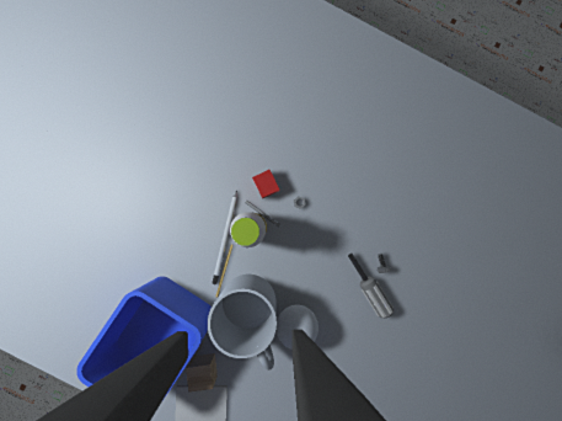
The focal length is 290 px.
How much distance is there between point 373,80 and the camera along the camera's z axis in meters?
0.432

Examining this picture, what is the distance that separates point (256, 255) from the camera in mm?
425

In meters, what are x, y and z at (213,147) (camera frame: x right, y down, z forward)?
(-0.099, -0.093, 0.425)

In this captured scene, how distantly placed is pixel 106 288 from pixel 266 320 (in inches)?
9.13

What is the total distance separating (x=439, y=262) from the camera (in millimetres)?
432

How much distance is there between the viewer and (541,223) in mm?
436

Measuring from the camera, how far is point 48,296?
0.417 meters

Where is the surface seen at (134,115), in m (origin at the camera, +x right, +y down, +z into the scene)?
(-0.212, -0.139, 0.423)

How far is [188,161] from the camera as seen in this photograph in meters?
0.424

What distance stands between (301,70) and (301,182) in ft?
0.547

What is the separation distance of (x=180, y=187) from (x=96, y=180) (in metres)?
0.119

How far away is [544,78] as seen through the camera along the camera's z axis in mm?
1396

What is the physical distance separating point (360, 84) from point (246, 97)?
0.563ft

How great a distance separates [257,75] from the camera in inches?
16.85
